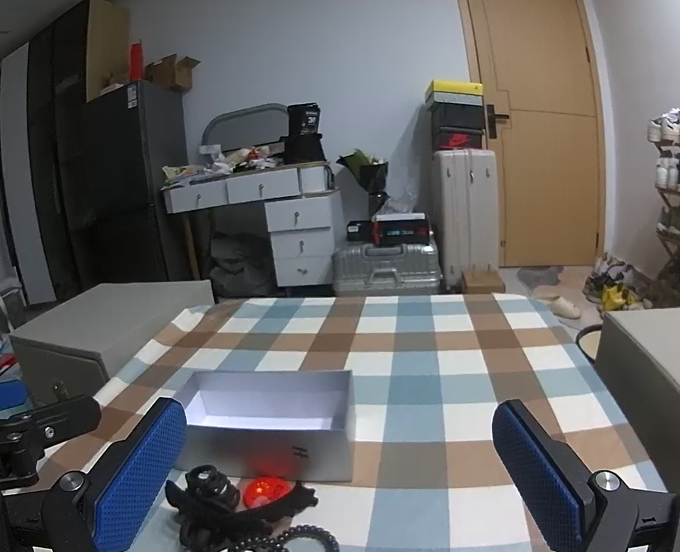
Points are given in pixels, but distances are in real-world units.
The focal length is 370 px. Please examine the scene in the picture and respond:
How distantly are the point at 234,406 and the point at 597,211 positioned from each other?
98.60 inches

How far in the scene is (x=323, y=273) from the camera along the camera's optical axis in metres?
1.910

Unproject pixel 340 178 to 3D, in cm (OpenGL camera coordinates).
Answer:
(0.3, 58.4, -214.3)

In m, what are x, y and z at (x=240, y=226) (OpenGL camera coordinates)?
(-0.650, 0.329, -2.317)

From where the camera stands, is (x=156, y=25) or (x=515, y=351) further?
(x=156, y=25)

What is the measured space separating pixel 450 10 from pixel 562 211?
1.464m

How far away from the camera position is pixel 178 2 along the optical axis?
1.931 m

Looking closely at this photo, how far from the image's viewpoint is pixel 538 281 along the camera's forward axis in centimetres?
191.4

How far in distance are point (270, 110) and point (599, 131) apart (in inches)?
83.15

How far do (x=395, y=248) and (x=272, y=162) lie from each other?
2.649 ft

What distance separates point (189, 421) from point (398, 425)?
0.742 ft

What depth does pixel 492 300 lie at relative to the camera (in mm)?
656

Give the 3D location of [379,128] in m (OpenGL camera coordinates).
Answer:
(0.233, 0.887, -2.069)

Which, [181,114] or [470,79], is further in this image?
[181,114]

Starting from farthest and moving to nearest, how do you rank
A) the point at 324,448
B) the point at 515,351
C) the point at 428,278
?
the point at 428,278, the point at 515,351, the point at 324,448

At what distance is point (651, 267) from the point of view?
5.035 ft

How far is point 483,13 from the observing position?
5.691ft

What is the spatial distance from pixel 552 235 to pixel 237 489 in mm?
2392

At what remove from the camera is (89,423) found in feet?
0.451

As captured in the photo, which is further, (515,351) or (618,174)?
(618,174)

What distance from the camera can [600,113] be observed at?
1.772 meters

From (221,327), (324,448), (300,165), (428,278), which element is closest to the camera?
(324,448)

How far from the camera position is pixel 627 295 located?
1.274 metres
